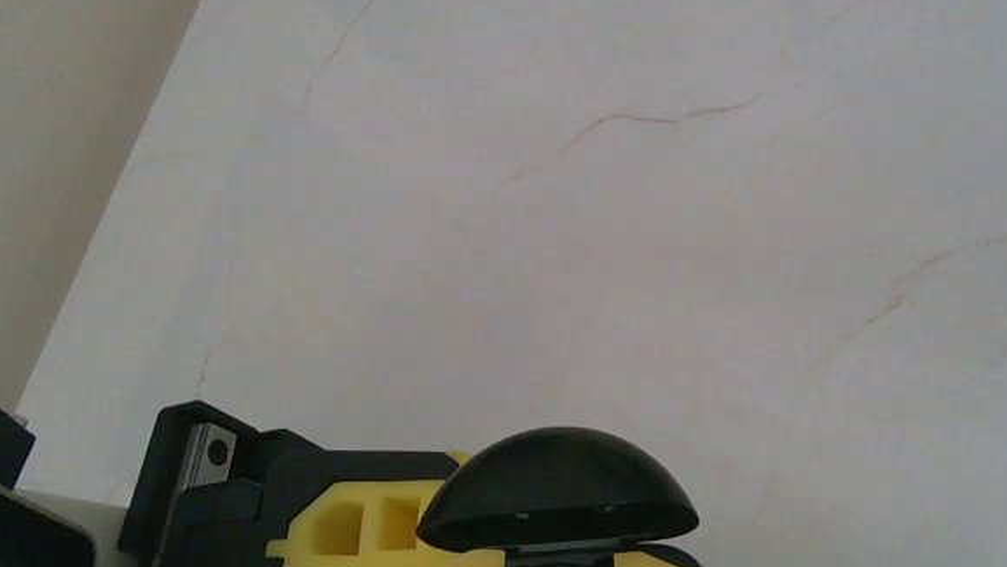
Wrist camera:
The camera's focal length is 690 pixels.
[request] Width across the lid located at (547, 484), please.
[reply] roughly 1.9 cm
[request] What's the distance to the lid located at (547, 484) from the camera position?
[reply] roughly 10.7 cm
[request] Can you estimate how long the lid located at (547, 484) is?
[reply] roughly 3.9 cm
